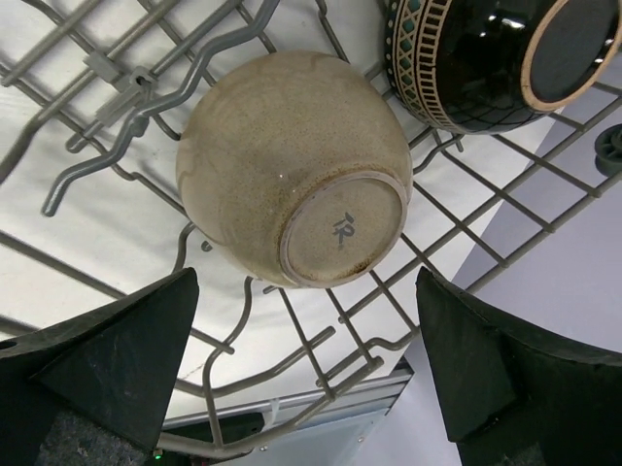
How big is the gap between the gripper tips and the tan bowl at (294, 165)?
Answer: 43 mm
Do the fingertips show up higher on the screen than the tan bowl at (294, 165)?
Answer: no
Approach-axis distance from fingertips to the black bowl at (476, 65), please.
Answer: 76 mm
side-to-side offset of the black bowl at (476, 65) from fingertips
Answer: right 72 mm
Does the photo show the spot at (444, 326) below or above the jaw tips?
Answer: below
